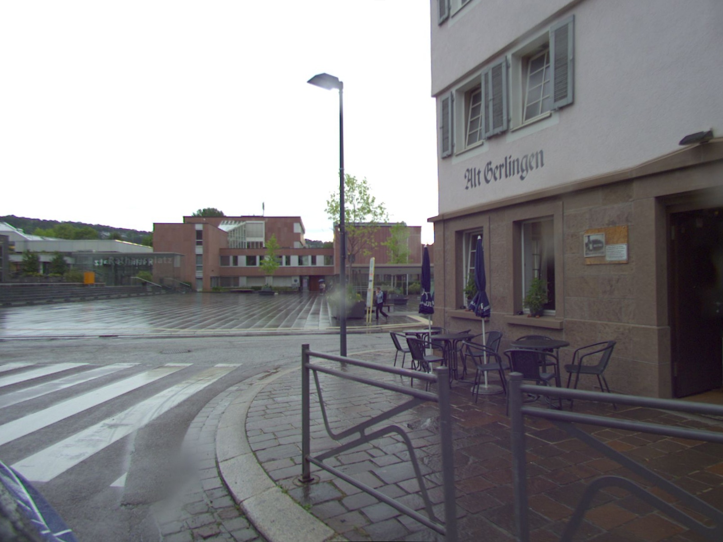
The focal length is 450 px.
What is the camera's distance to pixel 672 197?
4.95m

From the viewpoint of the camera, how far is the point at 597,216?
224 inches

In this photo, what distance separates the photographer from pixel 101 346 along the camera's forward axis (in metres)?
13.9

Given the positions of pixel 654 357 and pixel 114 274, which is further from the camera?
pixel 114 274

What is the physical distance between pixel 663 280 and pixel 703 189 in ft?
3.40

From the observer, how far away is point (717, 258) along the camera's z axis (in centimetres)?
551

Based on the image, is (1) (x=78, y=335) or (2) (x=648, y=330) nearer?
(2) (x=648, y=330)

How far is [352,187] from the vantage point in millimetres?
23458

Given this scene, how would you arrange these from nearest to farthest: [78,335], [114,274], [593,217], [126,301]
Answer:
[593,217]
[78,335]
[126,301]
[114,274]

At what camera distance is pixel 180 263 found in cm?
6431

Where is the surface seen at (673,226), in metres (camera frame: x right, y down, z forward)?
(3.57, -0.49, 4.98)

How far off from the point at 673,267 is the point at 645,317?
2.07 ft

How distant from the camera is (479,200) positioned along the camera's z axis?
7.84m

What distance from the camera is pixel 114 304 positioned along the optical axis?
127ft

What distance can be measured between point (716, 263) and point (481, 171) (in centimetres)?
373

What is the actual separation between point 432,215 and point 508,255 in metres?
2.09

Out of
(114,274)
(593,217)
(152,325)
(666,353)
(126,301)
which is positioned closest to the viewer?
(666,353)

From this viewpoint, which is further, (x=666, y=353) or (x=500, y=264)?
(x=500, y=264)

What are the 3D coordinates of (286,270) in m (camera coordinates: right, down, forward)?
(-11.88, -0.13, 72.16)

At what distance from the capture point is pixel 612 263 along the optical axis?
5.45 metres

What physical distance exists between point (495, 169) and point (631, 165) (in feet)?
7.99

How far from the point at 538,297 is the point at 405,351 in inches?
252

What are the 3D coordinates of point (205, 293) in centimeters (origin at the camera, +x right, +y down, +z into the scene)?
(-2178, 306, 6450)
